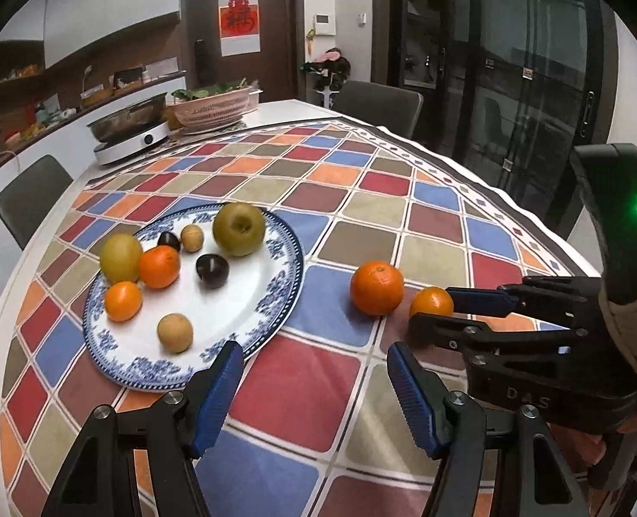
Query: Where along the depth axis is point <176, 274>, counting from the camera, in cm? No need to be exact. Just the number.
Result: 21
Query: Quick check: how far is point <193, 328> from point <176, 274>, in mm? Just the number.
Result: 56
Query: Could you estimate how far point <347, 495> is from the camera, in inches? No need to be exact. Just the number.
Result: 4
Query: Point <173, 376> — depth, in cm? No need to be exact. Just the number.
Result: 14
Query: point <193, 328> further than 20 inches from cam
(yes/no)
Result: no
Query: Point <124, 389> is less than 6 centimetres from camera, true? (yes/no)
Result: no
